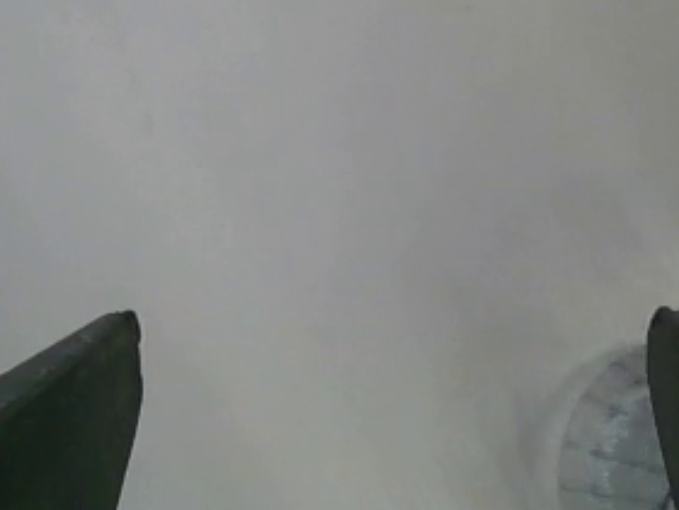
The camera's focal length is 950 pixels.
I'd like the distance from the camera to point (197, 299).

392 mm

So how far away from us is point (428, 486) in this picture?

382 mm

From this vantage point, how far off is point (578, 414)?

388 mm

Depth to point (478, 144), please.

406 mm

